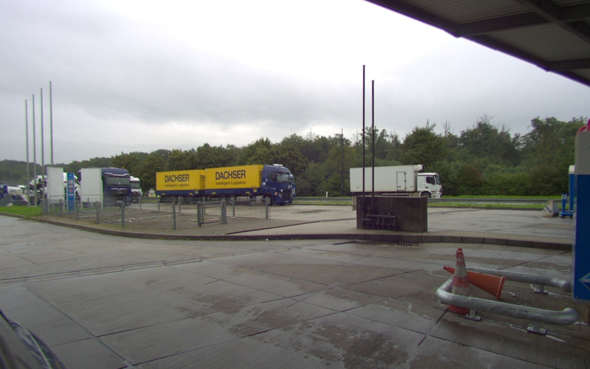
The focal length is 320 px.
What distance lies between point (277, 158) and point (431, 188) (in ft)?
82.9

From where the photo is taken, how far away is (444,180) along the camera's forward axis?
131ft

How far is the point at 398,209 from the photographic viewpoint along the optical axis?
32.6 feet

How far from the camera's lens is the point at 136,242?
9796 mm

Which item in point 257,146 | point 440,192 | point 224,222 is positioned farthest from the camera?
point 257,146

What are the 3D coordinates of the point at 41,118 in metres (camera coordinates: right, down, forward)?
(-21.02, -5.33, 26.60)

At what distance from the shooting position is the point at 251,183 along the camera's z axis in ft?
105

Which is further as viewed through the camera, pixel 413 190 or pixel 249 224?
pixel 413 190

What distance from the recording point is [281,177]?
3297 cm

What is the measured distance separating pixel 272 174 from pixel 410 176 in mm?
15590

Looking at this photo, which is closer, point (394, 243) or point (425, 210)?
point (394, 243)

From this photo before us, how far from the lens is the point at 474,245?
26.7ft

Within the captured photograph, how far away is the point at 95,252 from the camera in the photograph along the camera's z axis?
8.00 m

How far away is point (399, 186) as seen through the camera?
36.2m

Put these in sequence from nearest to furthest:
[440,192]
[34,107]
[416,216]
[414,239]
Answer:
[414,239] → [416,216] → [34,107] → [440,192]

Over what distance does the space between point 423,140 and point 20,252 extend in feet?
144

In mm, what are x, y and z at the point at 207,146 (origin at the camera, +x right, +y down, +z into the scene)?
(-17879, -7541, 65904)

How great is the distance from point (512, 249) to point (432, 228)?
3.08m

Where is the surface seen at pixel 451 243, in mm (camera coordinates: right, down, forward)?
(4135, 1512, 8517)

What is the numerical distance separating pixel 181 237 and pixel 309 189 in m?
41.2

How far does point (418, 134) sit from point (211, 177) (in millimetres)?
28072

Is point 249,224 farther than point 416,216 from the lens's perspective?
Yes

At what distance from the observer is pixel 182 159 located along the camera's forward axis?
207ft
